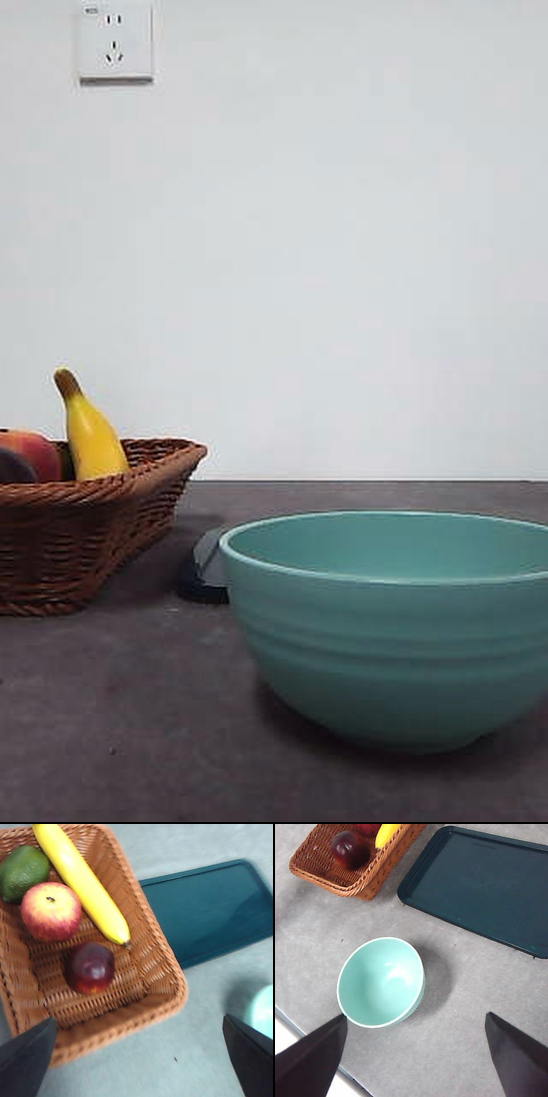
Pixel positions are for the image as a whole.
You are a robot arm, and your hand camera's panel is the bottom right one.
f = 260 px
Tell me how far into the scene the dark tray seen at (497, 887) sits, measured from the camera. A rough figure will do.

About 37 centimeters from the camera.

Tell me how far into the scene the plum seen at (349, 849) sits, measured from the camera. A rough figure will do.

About 44 centimeters from the camera.

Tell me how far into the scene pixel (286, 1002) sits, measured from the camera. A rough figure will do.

About 43 centimeters from the camera.

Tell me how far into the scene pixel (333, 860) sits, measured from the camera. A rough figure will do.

About 52 centimeters from the camera.

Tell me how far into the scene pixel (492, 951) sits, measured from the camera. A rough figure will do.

About 34 centimeters from the camera.

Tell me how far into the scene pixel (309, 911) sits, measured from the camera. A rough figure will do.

About 50 centimeters from the camera.

